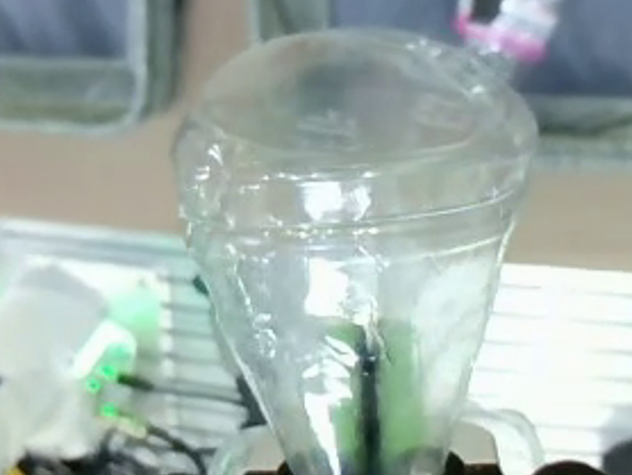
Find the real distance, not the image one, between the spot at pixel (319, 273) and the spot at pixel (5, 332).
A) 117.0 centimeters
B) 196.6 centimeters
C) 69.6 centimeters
C) 69.6 centimeters

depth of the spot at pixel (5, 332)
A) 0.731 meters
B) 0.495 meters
A) 0.731 meters

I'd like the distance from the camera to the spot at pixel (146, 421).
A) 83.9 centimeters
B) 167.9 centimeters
A) 83.9 centimeters

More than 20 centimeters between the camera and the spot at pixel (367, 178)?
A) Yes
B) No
B) No

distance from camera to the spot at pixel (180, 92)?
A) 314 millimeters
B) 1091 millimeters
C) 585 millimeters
C) 585 millimeters

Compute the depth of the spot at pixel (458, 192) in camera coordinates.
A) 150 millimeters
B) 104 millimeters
B) 104 millimeters

